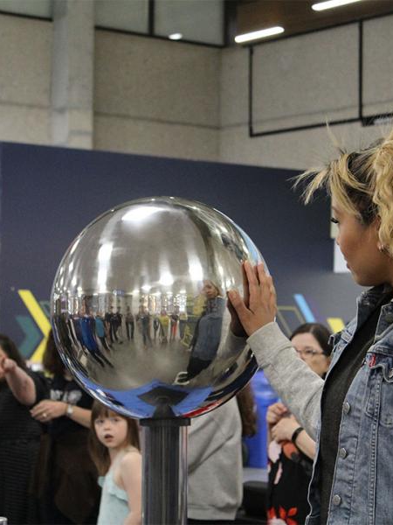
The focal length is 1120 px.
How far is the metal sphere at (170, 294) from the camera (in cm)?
147.7
